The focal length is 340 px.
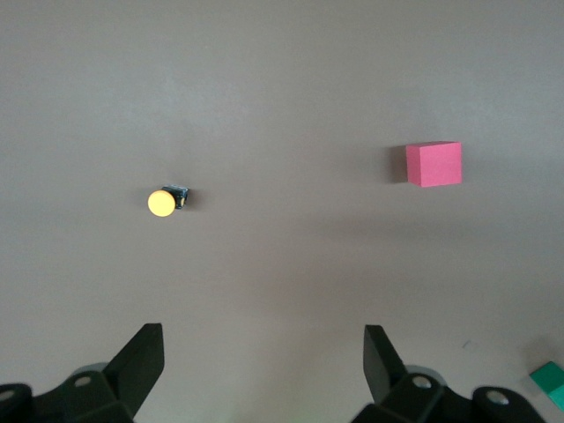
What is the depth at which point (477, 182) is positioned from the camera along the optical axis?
1.815ft

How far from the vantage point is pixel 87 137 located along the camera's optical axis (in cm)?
54.8

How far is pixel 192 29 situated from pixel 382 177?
36.9 cm

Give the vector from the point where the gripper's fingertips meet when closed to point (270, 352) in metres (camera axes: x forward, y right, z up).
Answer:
(0.477, -0.016, -0.197)

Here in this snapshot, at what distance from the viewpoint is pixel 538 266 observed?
1.925ft

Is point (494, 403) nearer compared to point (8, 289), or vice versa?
point (494, 403)

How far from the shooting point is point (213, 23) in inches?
19.82

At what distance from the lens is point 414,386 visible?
103 millimetres

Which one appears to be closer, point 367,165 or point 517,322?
point 367,165

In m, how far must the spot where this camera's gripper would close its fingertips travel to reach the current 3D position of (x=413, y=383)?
0.078

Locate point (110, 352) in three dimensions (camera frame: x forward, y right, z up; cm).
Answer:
(64.9, -33.4, -26.4)

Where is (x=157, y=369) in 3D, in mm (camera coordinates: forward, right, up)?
(146, -55, -67)

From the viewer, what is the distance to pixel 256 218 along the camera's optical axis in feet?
1.892

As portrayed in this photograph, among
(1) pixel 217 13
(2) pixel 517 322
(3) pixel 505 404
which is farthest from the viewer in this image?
(2) pixel 517 322

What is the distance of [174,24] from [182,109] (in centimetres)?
12.3

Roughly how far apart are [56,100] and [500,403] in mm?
653

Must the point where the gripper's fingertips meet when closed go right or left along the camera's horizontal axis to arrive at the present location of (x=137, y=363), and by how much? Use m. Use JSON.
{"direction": "left", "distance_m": 0.044}

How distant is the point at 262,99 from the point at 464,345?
22.37 inches

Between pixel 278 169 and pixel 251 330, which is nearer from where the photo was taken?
pixel 278 169

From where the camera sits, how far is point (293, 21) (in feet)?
1.641

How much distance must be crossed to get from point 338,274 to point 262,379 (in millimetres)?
260

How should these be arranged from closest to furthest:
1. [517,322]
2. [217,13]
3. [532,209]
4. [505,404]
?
[505,404] < [217,13] < [532,209] < [517,322]

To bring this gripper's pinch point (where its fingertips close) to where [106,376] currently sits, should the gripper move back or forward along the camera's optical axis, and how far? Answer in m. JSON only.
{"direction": "back", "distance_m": 0.051}

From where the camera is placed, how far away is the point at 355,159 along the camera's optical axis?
0.548 meters

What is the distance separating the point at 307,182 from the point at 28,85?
465 mm

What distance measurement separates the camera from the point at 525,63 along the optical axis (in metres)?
0.507

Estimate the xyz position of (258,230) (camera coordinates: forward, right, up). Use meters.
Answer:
(0.582, -0.044, -0.026)
